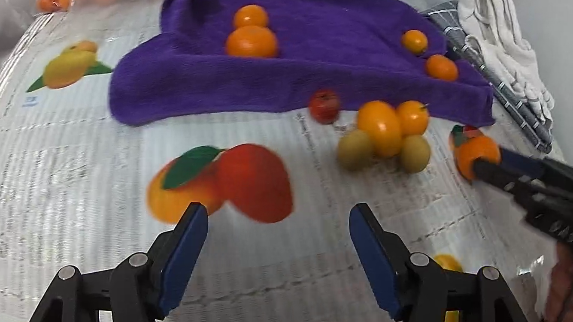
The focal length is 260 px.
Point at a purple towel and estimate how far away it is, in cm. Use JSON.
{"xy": [338, 36], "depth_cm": 27.2}
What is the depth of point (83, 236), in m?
0.105
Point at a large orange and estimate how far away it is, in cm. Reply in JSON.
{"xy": [377, 117], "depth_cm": 16.8}
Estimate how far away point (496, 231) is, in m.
0.159
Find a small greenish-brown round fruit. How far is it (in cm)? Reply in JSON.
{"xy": [355, 148], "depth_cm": 15.9}
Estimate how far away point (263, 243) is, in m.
0.129
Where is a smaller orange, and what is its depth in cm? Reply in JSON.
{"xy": [438, 67], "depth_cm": 24.9}
